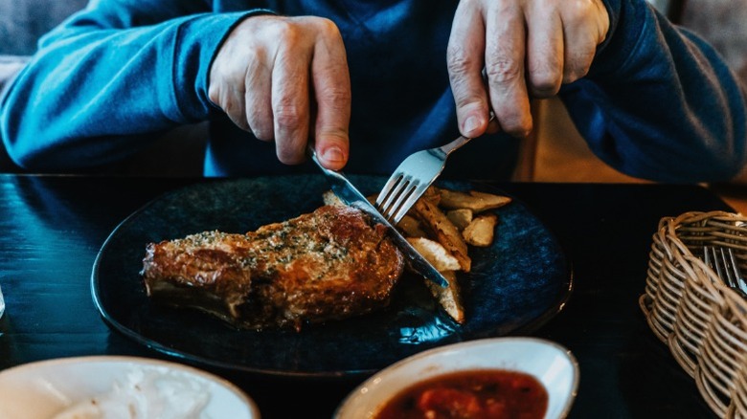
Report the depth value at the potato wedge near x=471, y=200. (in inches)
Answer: 26.7
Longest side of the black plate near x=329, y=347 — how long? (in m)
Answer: 0.284
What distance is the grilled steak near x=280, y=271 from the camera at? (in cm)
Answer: 56.1
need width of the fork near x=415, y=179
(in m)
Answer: 0.023
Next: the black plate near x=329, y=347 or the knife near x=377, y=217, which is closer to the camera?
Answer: black plate
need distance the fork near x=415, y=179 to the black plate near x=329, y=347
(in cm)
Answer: 13.7
